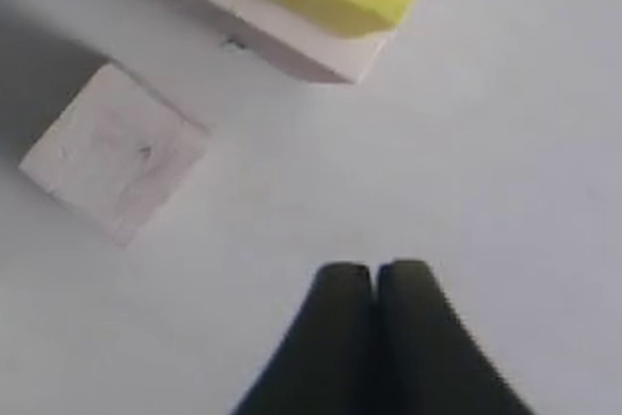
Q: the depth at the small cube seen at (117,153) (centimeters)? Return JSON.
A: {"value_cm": 27.8}
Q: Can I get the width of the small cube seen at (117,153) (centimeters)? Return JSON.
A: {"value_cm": 3.8}
